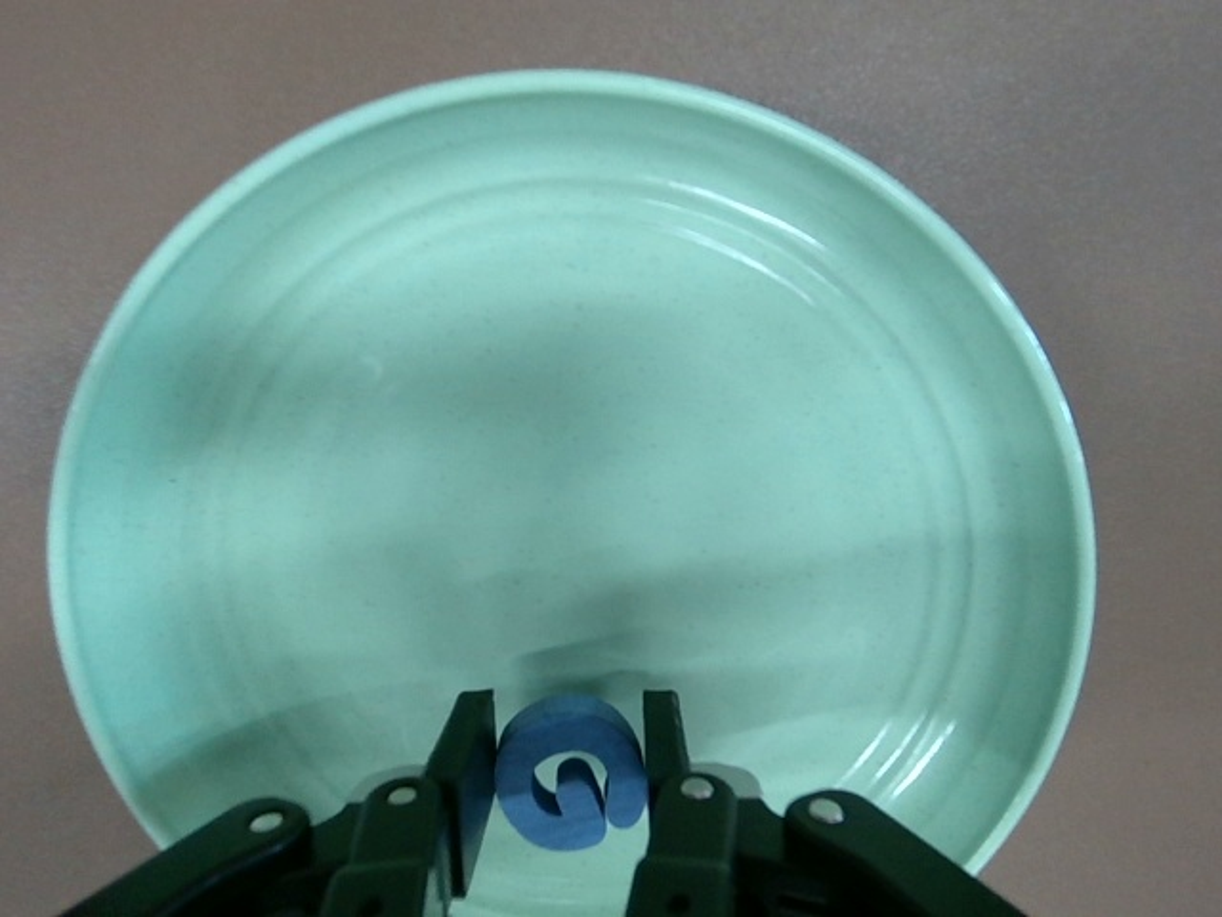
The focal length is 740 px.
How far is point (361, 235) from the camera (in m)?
0.141
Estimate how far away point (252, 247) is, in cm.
13.9
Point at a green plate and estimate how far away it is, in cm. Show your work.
Location: (571, 342)
Endpoints: (59, 447), (1087, 483)
Span in the image = √((1087 - 59)² + (483 - 447)²) = 1029 px
Real span ≈ 20.6 cm
Depth = focal length × real span / span in the image = 740 × 20.6 / 1029 = 14.8 cm
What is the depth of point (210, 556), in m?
0.160
